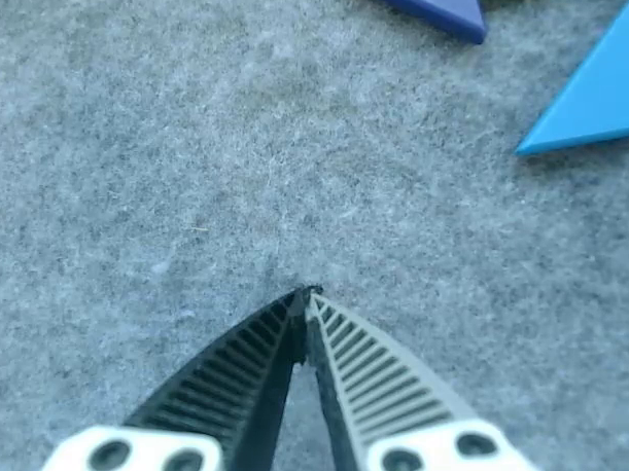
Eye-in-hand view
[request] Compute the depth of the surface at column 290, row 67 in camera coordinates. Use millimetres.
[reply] It's 146 mm away.
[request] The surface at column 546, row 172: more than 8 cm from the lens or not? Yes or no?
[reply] yes
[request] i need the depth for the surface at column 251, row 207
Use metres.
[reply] Approximately 0.146 m.
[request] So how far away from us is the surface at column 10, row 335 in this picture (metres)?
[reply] 0.166 m, roughly.
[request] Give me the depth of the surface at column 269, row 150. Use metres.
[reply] Somewhere near 0.146 m.
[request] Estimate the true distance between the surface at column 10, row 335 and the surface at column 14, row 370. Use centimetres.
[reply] My estimate is 1.2 cm.
